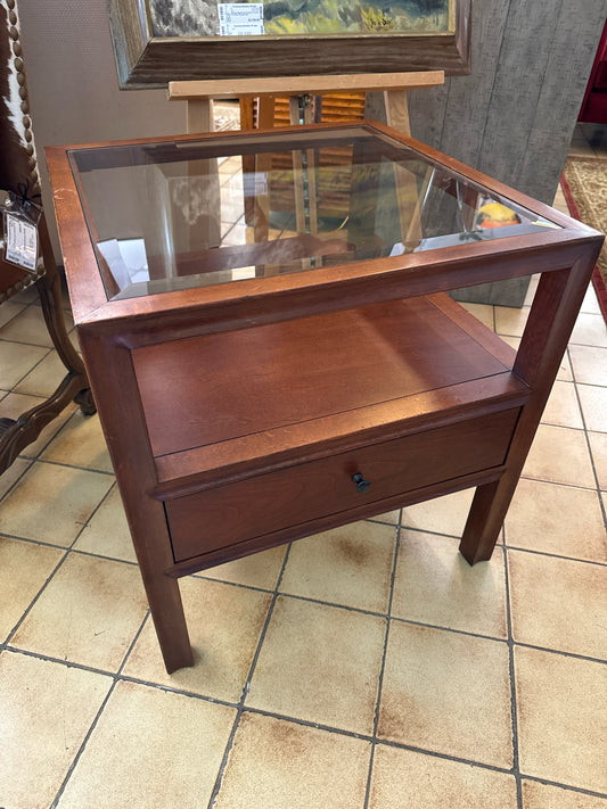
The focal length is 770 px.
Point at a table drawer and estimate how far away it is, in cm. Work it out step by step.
Position in the image: (336, 484)
Edges: (172, 531), (510, 432)
Apparent span = √((510 − 172)² + (531 − 432)²) = 352 px
Actual span ≈ 44.5 cm
Depth = focal length × actual span / apparent span = 770 × 44.5 / 352 = 97.3 cm
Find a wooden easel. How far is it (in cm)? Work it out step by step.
Position in the image: (305, 116)
Edges: (169, 98), (408, 134)
Apparent span = √((408 − 169)² + (134 − 98)²) = 242 px
Actual span ≈ 41.1 cm
Depth = focal length × actual span / apparent span = 770 × 41.1 / 242 = 130.8 cm
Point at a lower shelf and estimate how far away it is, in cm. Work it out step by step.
Position in the image: (317, 385)
Edges: (146, 415), (508, 351)
Apparent span = √((508 − 146)² + (415 − 351)²) = 368 px
Actual span ≈ 48.1 cm
Depth = focal length × actual span / apparent span = 770 × 48.1 / 368 = 100.6 cm
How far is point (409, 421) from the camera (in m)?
0.954
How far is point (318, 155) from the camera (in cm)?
121.1
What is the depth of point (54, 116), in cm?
160.7
